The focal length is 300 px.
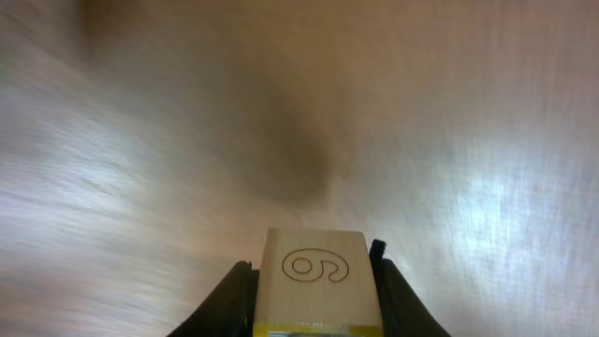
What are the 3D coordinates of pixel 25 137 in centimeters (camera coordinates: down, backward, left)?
(-1.2, -12.3, 11.1)

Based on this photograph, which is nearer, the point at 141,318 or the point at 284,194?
the point at 284,194

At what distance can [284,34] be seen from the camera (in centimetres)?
9.8

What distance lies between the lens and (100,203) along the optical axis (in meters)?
0.134

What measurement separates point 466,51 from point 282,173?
7.5 centimetres

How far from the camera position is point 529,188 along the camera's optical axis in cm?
11.2

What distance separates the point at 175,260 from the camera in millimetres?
144

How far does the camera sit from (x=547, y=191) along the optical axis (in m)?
0.112

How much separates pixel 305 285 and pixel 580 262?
0.409 ft

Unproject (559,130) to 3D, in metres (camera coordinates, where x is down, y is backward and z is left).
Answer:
(-0.013, -0.102, -0.089)

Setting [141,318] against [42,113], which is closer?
[42,113]

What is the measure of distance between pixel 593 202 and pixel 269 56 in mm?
130

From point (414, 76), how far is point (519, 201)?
0.213ft

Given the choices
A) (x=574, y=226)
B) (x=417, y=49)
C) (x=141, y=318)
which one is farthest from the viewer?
(x=141, y=318)

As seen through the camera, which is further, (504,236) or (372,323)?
(504,236)

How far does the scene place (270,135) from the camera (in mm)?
113

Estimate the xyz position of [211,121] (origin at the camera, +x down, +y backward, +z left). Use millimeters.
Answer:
(-17, -113, 32)

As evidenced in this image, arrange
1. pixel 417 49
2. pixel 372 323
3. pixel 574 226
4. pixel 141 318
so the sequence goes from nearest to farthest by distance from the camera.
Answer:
1. pixel 372 323
2. pixel 417 49
3. pixel 574 226
4. pixel 141 318

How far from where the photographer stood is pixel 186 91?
0.357 ft

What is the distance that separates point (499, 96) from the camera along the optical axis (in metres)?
0.100

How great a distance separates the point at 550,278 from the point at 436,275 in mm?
47

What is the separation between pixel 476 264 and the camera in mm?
129

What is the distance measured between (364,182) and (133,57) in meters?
0.095
